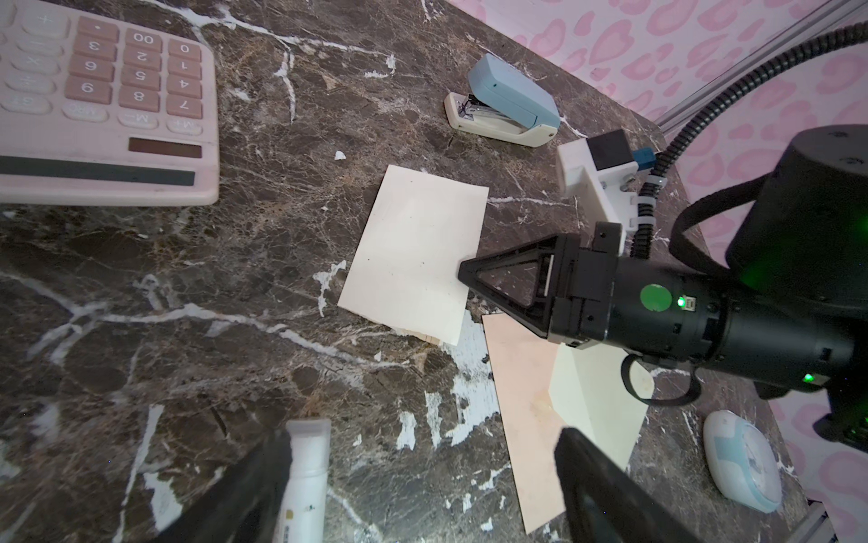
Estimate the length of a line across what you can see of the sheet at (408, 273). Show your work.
True size: about 14.1 cm
Edge pixels: (396, 328), (432, 175)
Size in pixels = sqrt((432 - 396)^2 + (328 - 175)^2) = 157 px
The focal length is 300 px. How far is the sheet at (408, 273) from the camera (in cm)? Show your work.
Distance from the camera = focal length * true size / size in pixels = 300 * 14.1 / 157 = 26.9 cm
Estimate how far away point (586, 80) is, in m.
0.610
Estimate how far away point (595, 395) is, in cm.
32.0
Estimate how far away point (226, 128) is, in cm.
22.3
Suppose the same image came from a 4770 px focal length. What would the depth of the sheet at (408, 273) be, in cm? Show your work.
Distance from the camera = focal length * true size / size in pixels = 4770 * 14.1 / 157 = 428.4 cm
